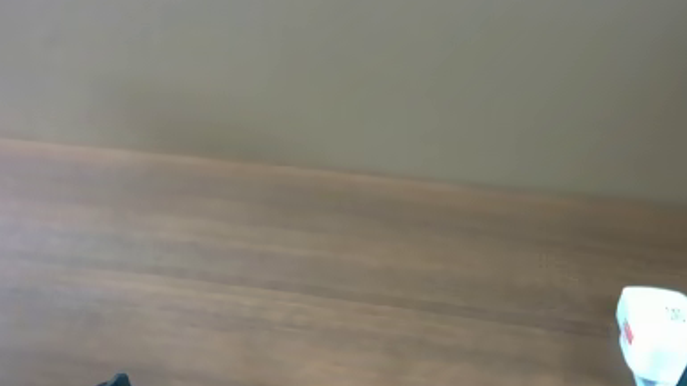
Is the surface at (x=184, y=197) further away from the camera than the surface at (x=659, y=302)?
A: No
B: Yes
=> B
At what distance from the camera does the surface at (x=75, y=197) appear?
A: 58.6 cm
B: 126.3 cm
=> A
quick q: the surface at (x=256, y=120) under 100 cm from the cam?
A: No
B: Yes
=> B
Which is the far one, the surface at (x=275, y=49) or the surface at (x=414, y=320)?
A: the surface at (x=275, y=49)
B: the surface at (x=414, y=320)
=> A
How far is the surface at (x=281, y=102) from me, looking through this camera?
A: 89.9 cm
B: 63.3 cm
C: 31.4 cm
D: 44.6 cm
=> B
Estimate the true distance between the surface at (x=414, y=320) and the surface at (x=75, y=197).
A: 16.5 cm
B: 36.2 cm
C: 24.5 cm
D: 11.2 cm
=> B
